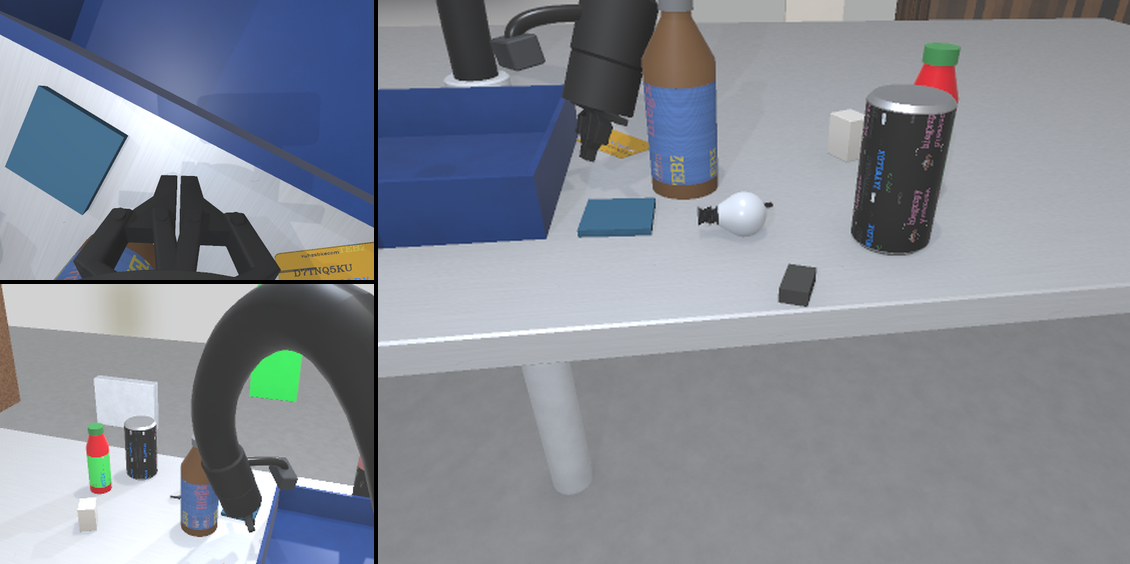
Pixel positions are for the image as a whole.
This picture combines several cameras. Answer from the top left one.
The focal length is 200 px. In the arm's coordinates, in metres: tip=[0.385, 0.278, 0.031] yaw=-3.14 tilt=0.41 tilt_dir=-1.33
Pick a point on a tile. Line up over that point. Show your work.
Tile: at (64, 149)
Where the gripper would land: (184, 162)
Gap right in the picture ≈ -0.075 m
Gap up in the picture ≈ 0.006 m
Picture right, in the arm's axes = (cos(yaw), sin(yaw)) = (cos(-3.14), sin(-3.14)) = (-1.000, -0.002)
Picture up, in the arm's axes = (-sin(yaw), cos(yaw)) = (0.002, -1.000)
Move = gap right * picture right + gap up * picture up = -0.075 * (-1.000, -0.002) + 0.006 * (0.002, -1.000) = (0.075, -0.006) m
Goal = tip + move = (0.385, 0.278) + (0.075, -0.006) = (0.460, 0.272) m
Distance to move = sqrt(0.075^2 + (-0.006)^2) = 0.075 m
Already lined up (within 0.02 m)? 0.075 >= 0.02, so no
